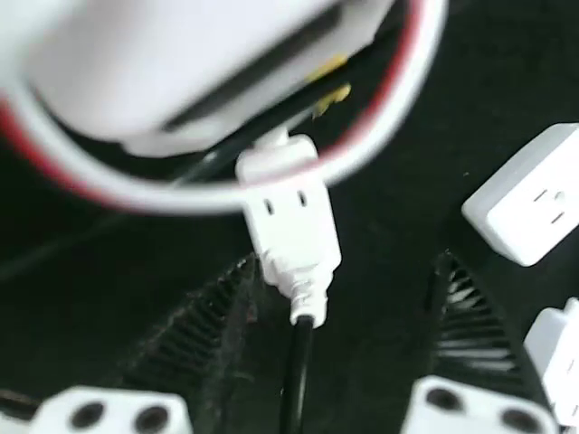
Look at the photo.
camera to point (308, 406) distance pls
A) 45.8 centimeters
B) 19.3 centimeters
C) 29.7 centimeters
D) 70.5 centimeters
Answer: B
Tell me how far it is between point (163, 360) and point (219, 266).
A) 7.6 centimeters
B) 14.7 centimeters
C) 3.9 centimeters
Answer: A
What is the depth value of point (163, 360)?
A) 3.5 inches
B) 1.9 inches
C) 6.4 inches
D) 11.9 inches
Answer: A
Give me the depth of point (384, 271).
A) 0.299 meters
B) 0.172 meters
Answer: B
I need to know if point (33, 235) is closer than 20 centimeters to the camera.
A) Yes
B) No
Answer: A
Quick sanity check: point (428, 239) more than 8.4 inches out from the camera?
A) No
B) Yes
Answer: A
